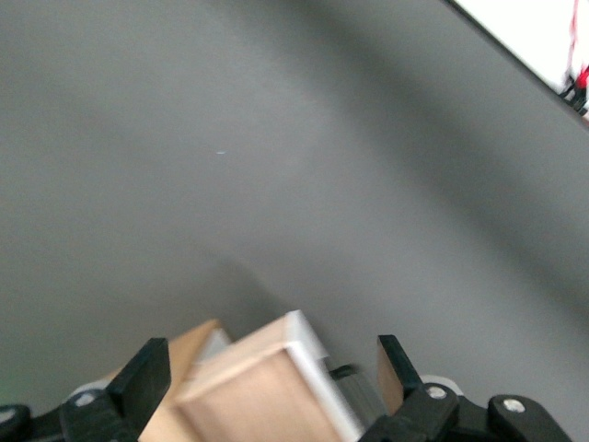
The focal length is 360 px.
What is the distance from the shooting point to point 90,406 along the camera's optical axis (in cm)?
10.1

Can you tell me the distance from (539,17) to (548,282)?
0.37 meters

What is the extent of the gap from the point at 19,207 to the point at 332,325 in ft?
1.68

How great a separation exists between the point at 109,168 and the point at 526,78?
23.78 inches

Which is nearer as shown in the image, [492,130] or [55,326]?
[492,130]

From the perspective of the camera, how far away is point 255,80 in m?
0.50

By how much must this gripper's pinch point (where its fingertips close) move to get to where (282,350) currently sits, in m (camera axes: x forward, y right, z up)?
(0.263, -0.008, -0.088)

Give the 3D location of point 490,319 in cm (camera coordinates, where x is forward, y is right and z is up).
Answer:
(54.2, 29.6, -14.4)

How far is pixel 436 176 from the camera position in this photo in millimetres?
510

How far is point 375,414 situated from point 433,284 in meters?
0.23

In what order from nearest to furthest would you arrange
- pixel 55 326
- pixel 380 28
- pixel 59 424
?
pixel 59 424 < pixel 380 28 < pixel 55 326

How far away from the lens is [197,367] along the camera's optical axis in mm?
425

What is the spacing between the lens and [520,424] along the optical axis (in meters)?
0.09

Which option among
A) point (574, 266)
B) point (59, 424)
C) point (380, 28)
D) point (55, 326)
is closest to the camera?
point (59, 424)

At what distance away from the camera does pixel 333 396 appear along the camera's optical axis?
0.37 meters

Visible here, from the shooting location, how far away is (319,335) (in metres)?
0.56

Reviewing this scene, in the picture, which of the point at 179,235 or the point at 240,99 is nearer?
the point at 240,99

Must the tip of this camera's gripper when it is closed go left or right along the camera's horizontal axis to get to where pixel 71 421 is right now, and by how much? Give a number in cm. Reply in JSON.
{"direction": "left", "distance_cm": 5.0}

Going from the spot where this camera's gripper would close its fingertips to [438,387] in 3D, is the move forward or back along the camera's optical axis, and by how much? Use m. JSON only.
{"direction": "back", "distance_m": 0.057}

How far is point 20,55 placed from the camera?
503 mm

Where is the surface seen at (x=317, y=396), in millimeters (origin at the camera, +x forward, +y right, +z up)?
(428, 24, -206)

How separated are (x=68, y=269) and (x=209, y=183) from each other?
26.5cm

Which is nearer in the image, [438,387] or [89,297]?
[438,387]

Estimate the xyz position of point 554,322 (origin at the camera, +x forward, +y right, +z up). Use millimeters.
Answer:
(539, 392, -149)

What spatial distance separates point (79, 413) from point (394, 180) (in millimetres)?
475

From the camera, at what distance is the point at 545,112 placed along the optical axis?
1.607 ft

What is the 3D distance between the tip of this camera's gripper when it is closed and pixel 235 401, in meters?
0.32
